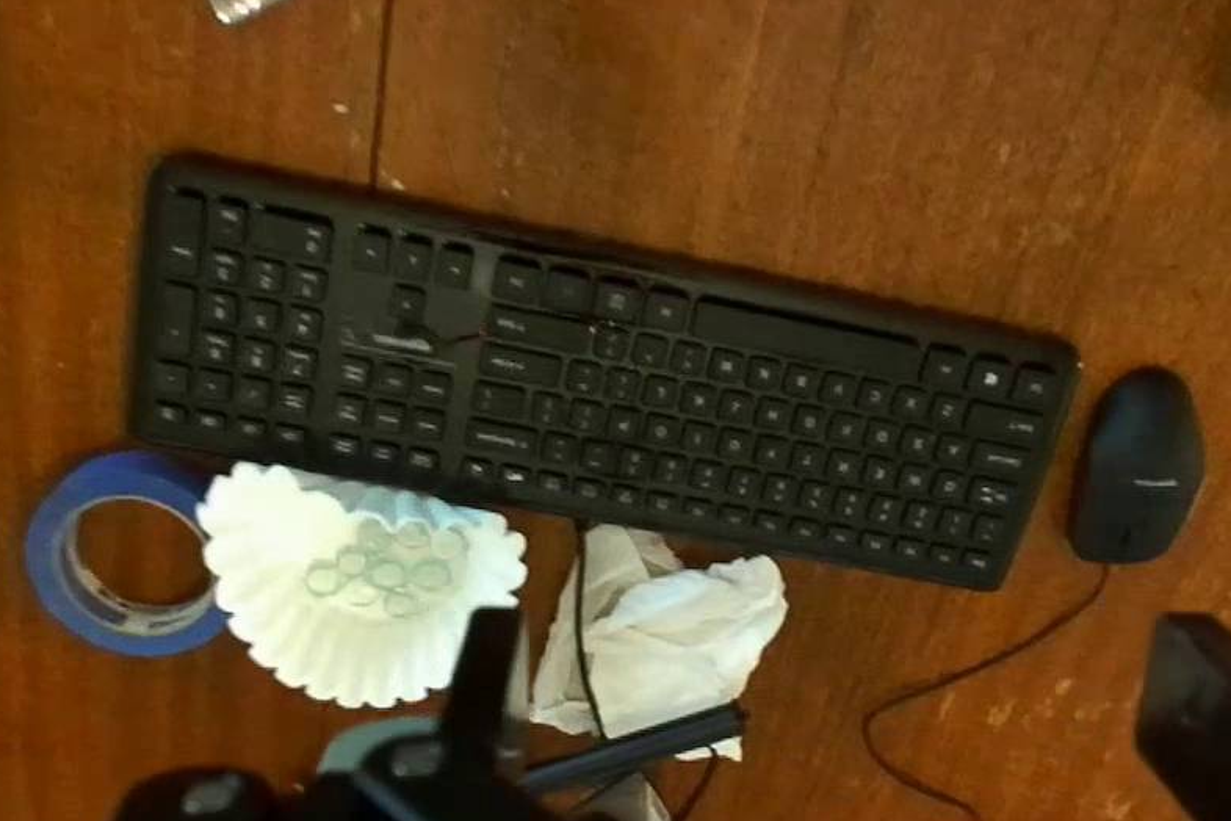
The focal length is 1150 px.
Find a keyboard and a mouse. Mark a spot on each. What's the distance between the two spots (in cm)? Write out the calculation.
Keyboard: pixel (386, 340), depth ~ 54.0 cm
Mouse: pixel (1137, 486), depth ~ 57.4 cm
Difference across the image ~ 37.5 cm
Depth difference = 57.4 - 54.0 = 3.4 cm
Straight-line distance = sqrt(difference across the image**2 + depth difference**2) = sqrt(37.5**2 + 3.4**2) = 37.7 cm
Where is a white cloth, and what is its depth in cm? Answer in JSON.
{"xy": [677, 622], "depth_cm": 61.7}
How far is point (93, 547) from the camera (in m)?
0.60
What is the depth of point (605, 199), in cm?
53.3
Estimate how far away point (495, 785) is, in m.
0.11
